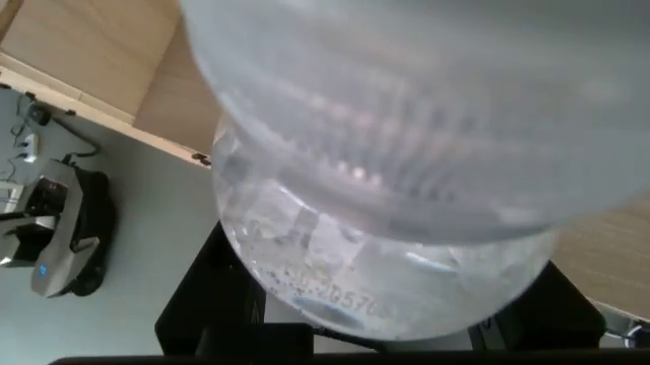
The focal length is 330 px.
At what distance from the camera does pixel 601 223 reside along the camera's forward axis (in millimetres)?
359

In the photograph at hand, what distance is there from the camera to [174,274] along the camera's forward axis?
1346mm

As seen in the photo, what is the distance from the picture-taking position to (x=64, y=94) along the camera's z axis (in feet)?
1.986
